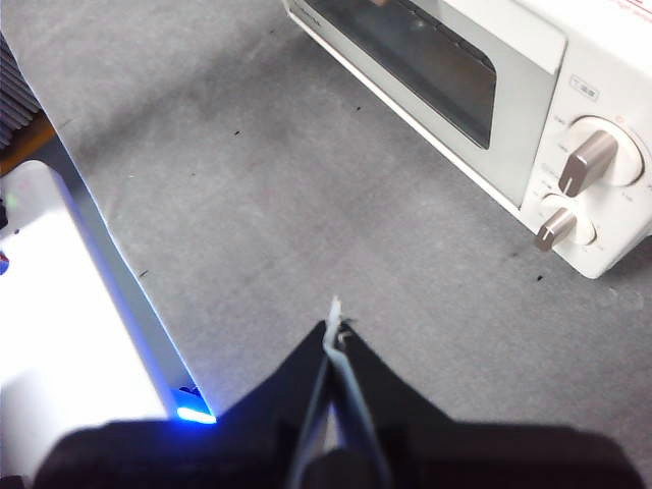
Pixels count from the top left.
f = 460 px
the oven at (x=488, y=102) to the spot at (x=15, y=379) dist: 17.5 inches
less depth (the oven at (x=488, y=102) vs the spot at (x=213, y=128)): The oven at (x=488, y=102)
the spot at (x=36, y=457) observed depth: 14.8 inches
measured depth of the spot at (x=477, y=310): 13.4 inches
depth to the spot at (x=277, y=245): 15.6 inches
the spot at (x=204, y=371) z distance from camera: 14.6 inches
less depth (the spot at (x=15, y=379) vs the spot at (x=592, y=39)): The spot at (x=592, y=39)
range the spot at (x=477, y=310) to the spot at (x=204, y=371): 8.6 inches
